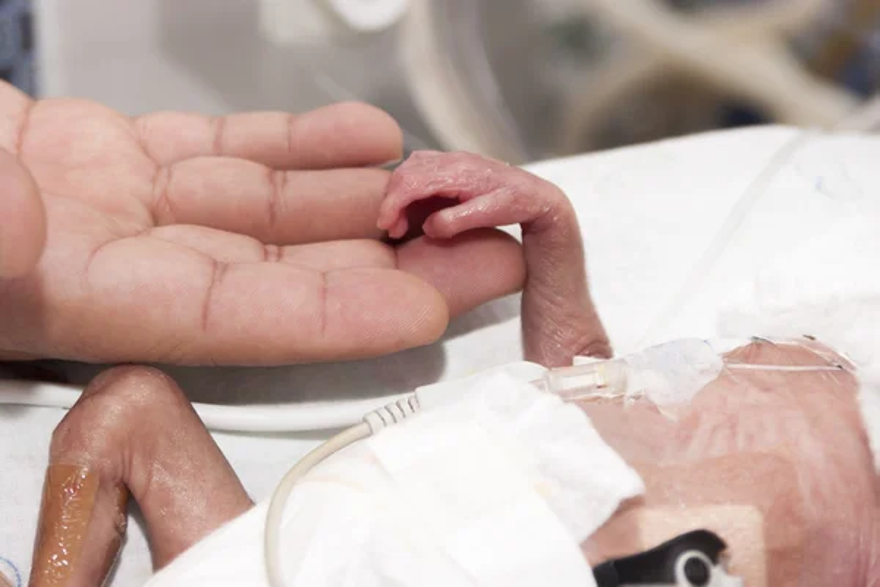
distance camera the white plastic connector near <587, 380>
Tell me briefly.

Along the camera's viewing axis, the white plastic connector near <587, 380> is 0.25 m out.

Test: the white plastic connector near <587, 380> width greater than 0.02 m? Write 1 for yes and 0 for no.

0

